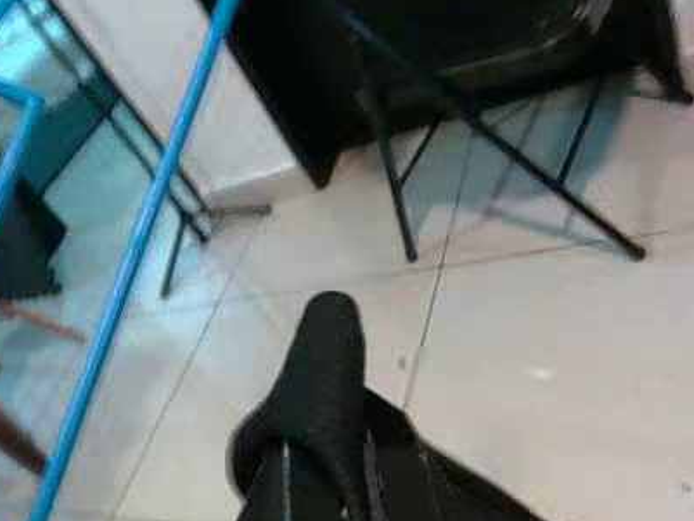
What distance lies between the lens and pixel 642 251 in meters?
1.056

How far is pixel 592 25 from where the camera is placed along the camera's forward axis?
1.013 meters

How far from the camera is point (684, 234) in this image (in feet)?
3.462

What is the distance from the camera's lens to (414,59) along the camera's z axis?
1.108 metres

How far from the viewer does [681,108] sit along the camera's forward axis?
4.084ft

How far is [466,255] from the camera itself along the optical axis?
125.1 centimetres

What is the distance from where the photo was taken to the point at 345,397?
0.098 m

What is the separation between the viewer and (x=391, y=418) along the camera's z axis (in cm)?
9.8

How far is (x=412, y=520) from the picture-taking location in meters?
0.075
